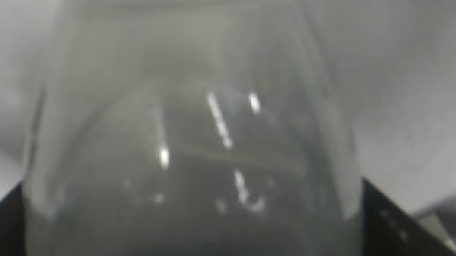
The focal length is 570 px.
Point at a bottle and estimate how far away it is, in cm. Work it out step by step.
Pixel: (194, 185)
Opposite edges: (42, 80), (329, 80)
Size in the image = 329 - 42 = 287 px
Physical size ~ 6.2 cm
Depth = focal length * physical size / size in the image = 570 * 6.2 / 287 = 12.3 cm
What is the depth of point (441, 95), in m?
0.130
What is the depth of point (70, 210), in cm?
12.5
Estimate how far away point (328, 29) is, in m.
0.121
